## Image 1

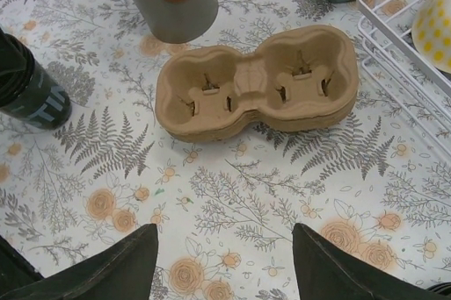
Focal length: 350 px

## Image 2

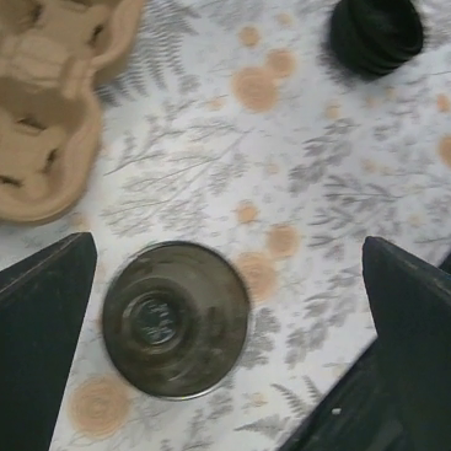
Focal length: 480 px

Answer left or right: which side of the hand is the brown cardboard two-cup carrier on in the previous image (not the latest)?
Right

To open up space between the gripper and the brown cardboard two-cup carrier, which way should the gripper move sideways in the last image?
Right

